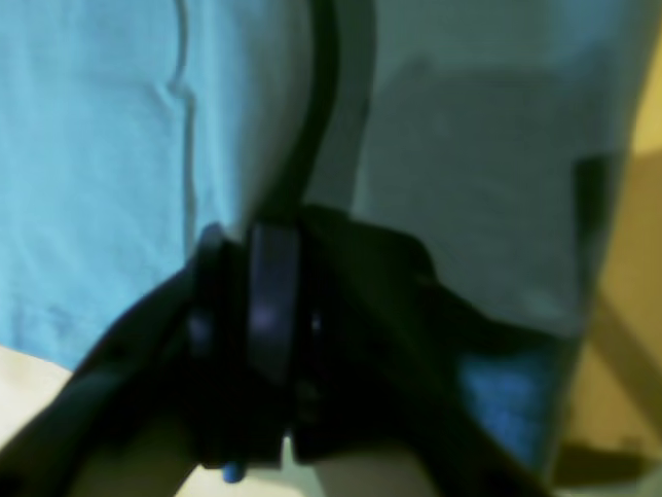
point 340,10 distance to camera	130 mm
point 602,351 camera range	124 mm
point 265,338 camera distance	88 mm
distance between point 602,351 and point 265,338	76 mm
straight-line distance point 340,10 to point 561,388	97 mm
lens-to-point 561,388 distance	128 mm
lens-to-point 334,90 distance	129 mm
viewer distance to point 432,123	129 mm
